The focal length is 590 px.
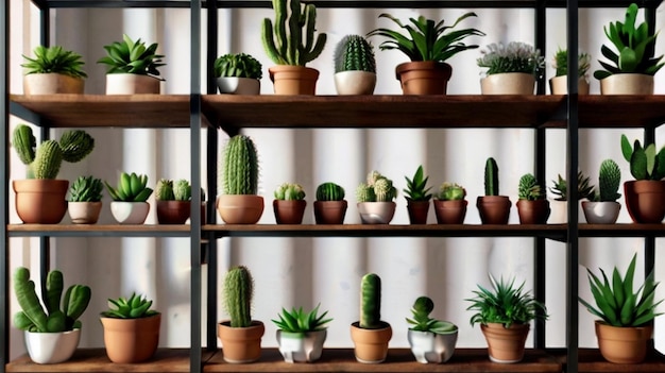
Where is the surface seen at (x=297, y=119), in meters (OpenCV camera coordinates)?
(-0.10, -0.20, 1.77)

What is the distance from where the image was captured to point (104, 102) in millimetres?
1525

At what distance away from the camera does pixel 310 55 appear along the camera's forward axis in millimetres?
1615

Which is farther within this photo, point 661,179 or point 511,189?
point 511,189

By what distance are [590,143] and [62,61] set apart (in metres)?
1.60

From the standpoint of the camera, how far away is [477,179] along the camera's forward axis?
194cm

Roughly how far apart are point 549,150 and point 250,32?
1.05m

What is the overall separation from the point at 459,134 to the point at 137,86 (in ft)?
3.29

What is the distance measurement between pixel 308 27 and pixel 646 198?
39.6 inches

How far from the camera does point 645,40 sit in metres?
1.56

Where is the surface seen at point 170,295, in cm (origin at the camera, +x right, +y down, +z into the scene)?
(-53, 36, 195)

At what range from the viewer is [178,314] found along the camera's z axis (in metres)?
1.95

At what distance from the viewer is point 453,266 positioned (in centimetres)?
195

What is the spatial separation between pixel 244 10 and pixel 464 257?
1083 millimetres

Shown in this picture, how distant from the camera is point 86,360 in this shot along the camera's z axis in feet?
5.17

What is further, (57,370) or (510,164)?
(510,164)

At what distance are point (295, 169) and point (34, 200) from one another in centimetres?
77

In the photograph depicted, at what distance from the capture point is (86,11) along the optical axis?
1.94 metres

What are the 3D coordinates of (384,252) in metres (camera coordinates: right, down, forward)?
(0.17, 0.22, 1.95)

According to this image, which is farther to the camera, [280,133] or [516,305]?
[280,133]

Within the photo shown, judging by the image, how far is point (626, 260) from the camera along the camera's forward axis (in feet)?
6.30
